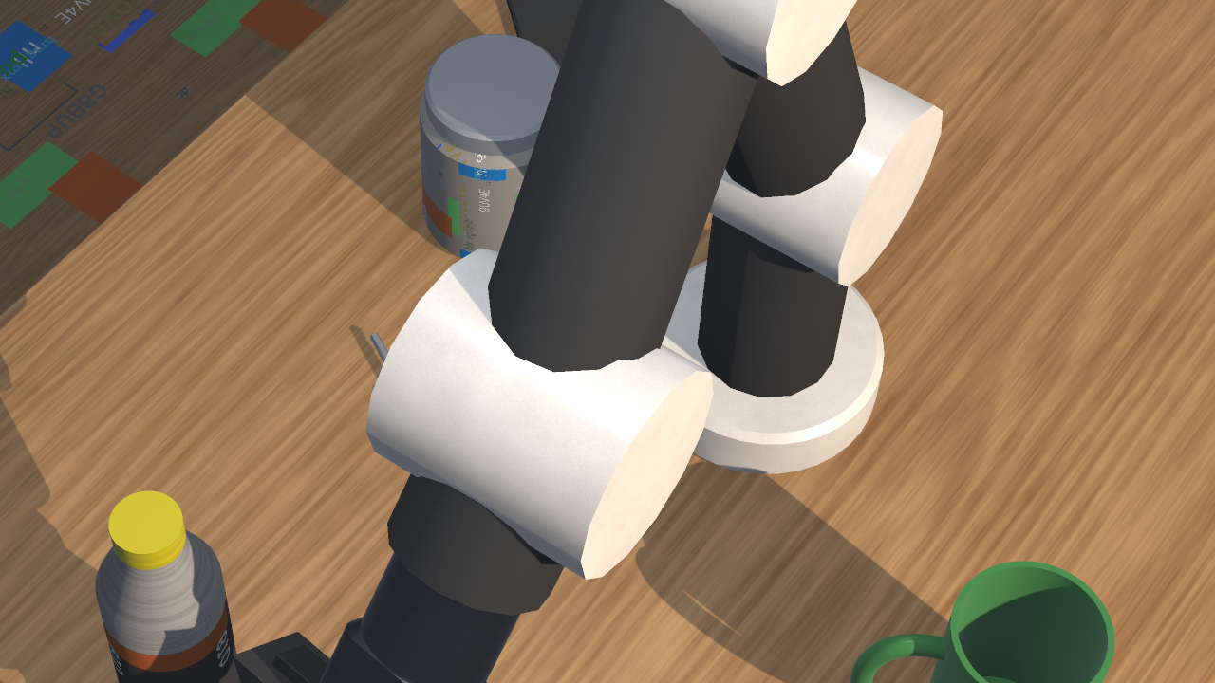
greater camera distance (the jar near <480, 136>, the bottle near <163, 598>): the jar
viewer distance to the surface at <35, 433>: 1.23 meters
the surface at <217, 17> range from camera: 2.38 meters
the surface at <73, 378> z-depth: 1.25 meters
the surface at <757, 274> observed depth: 1.14 meters
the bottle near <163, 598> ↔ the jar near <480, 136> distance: 0.30 meters
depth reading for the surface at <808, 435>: 1.21 meters
